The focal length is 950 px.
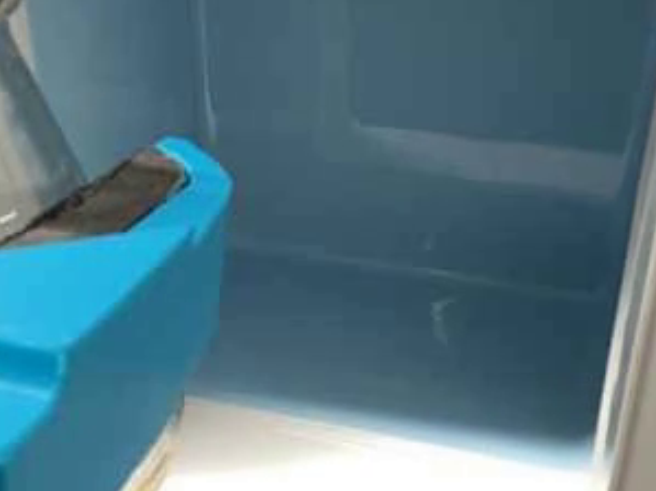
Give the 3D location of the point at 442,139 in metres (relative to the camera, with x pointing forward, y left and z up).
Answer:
(0.427, -0.051, 0.047)

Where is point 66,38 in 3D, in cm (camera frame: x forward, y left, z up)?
(34.7, 9.2, 7.3)

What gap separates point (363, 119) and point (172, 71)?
8.7 cm

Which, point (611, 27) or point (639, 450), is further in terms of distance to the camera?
point (611, 27)

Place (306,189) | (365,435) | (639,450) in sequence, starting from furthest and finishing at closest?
(306,189) → (365,435) → (639,450)

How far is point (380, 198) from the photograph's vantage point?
44.7cm

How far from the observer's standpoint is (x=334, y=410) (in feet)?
1.192

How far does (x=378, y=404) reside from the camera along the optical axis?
36.6 centimetres

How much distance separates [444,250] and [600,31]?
0.390 ft

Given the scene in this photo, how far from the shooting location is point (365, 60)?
42.4cm

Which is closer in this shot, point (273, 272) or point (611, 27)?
point (611, 27)

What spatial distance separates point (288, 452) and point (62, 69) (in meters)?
0.159

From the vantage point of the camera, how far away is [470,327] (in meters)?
0.413

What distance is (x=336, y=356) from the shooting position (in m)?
0.396

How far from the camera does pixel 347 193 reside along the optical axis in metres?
0.451

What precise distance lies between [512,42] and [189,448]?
0.691 feet

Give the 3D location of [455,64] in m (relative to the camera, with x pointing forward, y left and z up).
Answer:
(0.413, -0.054, 0.077)

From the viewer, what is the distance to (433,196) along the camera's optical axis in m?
0.439

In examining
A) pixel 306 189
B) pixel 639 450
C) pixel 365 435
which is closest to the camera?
pixel 639 450

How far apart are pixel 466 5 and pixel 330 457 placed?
0.195 metres

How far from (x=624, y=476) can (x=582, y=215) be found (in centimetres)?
20.6

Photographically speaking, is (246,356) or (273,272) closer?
(246,356)

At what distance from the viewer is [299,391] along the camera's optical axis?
37.5cm
